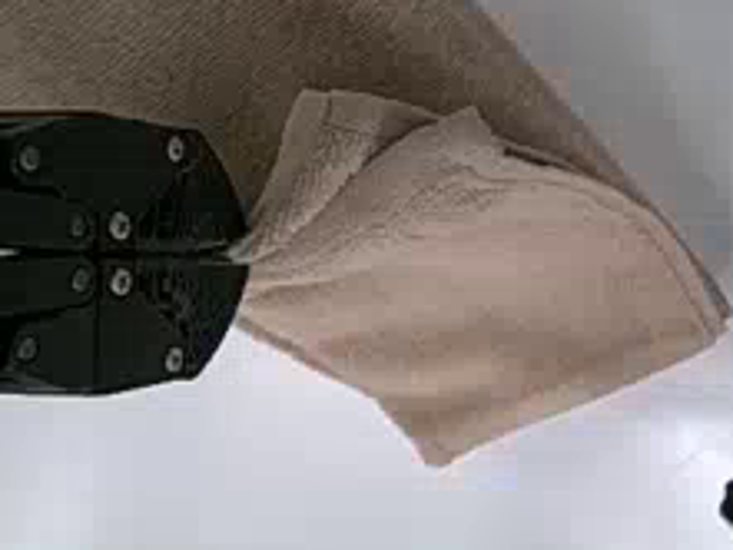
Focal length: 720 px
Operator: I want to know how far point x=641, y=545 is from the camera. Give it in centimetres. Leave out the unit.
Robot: 58.5
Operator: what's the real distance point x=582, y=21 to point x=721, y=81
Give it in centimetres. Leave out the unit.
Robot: 6.3
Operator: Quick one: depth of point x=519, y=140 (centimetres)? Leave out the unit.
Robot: 25.8
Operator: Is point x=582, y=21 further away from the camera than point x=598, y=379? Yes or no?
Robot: no
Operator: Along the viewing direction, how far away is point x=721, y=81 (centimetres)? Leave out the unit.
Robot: 25.1
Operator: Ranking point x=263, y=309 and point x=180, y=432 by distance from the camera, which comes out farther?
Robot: point x=180, y=432
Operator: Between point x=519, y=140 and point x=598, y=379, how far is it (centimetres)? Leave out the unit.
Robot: 14.6
